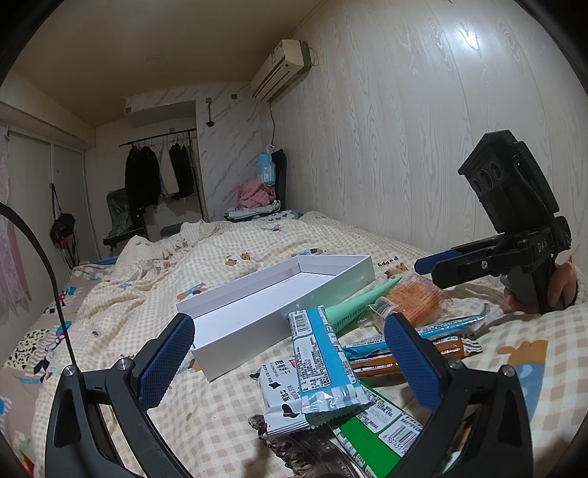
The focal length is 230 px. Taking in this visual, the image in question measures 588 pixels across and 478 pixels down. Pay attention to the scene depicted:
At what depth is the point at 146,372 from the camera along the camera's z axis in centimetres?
6.2

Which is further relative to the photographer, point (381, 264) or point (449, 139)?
point (449, 139)

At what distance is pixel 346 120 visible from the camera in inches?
39.47

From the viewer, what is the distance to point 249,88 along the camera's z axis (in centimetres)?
192.8

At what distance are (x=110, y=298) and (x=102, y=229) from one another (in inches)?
92.17

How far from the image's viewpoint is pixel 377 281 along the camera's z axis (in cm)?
30.0

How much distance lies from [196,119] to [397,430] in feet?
8.026

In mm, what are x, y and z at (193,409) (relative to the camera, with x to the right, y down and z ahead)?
(-89, 149, 161)

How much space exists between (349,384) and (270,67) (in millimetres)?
1759

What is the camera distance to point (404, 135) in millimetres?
724

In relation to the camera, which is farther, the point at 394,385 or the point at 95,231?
the point at 95,231

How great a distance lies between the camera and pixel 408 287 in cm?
21.3

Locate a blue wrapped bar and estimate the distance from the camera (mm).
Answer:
[319,362], 149 mm

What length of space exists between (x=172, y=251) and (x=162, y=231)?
5.285ft

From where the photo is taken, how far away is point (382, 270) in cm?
46.3

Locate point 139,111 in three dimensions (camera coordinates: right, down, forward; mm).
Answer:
(-1497, -1405, 1573)

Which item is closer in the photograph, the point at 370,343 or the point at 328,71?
the point at 370,343

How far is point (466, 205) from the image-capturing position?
565 millimetres
